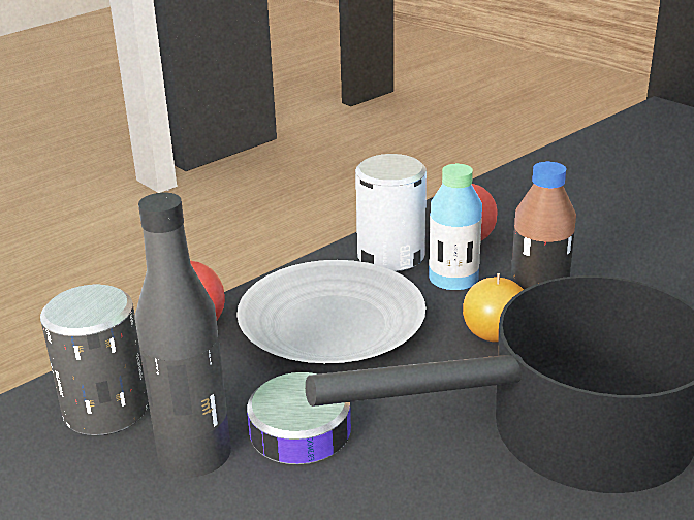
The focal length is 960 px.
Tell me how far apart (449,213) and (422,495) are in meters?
0.317

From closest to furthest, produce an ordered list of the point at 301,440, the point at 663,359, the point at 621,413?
the point at 621,413
the point at 301,440
the point at 663,359

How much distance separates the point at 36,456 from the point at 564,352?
0.466 metres

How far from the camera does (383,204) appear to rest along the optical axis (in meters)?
0.987

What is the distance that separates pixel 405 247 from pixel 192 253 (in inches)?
53.67

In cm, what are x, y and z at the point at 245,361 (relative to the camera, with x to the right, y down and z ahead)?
(-9.5, 9.5, 89.9)

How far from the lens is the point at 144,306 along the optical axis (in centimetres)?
70.2

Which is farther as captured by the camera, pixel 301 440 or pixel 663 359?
pixel 663 359

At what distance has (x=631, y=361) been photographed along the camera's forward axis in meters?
0.857

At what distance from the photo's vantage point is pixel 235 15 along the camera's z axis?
8.621 feet

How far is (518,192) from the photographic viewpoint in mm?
1191

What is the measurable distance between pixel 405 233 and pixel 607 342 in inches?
9.75

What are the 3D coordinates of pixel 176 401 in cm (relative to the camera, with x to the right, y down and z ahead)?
(-13.0, 10.8, 72.8)

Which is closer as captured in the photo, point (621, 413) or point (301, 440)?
point (621, 413)

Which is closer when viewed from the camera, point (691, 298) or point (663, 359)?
point (663, 359)

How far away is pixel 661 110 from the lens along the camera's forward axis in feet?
4.626

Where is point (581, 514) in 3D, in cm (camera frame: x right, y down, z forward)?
(17.7, 19.1, 72.1)

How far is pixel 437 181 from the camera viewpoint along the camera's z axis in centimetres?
261.6

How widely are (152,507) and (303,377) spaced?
0.165 metres

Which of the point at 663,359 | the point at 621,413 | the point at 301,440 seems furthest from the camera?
the point at 663,359

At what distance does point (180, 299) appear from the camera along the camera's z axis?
27.33 inches

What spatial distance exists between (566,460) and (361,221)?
1.227ft

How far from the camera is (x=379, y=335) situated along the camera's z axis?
36.34 inches
